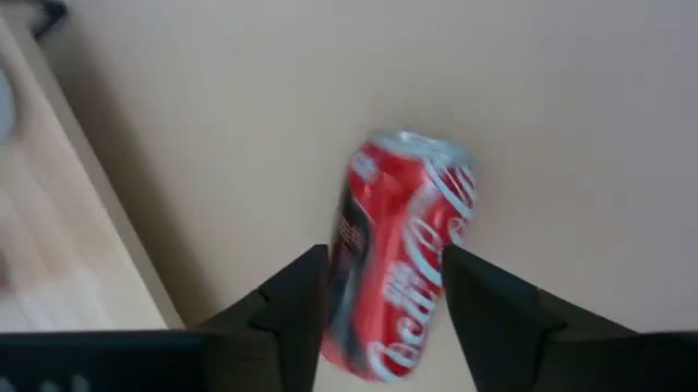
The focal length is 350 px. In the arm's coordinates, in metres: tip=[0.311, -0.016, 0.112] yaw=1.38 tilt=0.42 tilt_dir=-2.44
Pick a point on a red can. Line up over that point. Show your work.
Red can: pixel (408, 195)
Going straight down, the gripper lands at: (406, 239)
Error right in the image ≈ 0.000 m
Error up in the image ≈ 0.017 m
Image right, in the arm's axes = (cos(yaw), sin(yaw)) = (cos(1.38), sin(1.38)) = (0.190, 0.982)
Image up, in the arm's axes = (-sin(yaw), cos(yaw)) = (-0.982, 0.190)
Move = error right × image right + error up × image up = 0.000 × (0.190, 0.982) + 0.017 × (-0.982, 0.190) = (-0.017, 0.003) m
Goal = tip + move = (0.311, -0.016) + (-0.017, 0.003) = (0.294, -0.013) m
Distance to move = √((-0.017)² + 0.003²) = 0.017 m
Lined up already (within 0.02 m)? 0.017 < 0.02, so yes
